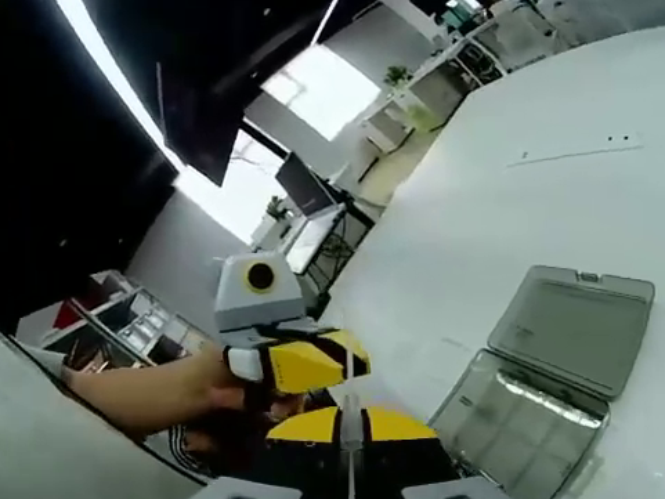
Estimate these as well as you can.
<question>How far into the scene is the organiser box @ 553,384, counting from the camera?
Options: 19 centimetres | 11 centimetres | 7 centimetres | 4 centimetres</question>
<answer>19 centimetres</answer>
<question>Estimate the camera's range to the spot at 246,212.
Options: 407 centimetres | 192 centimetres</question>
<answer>407 centimetres</answer>
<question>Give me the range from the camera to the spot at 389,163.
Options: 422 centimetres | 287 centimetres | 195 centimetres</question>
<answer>422 centimetres</answer>
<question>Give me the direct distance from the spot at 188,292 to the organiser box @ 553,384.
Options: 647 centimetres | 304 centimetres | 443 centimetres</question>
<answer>443 centimetres</answer>
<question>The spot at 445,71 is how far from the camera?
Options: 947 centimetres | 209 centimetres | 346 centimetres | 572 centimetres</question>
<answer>346 centimetres</answer>
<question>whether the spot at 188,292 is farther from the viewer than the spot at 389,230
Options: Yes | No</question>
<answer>Yes</answer>
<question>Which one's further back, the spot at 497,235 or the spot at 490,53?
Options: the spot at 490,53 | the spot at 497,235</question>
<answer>the spot at 490,53</answer>
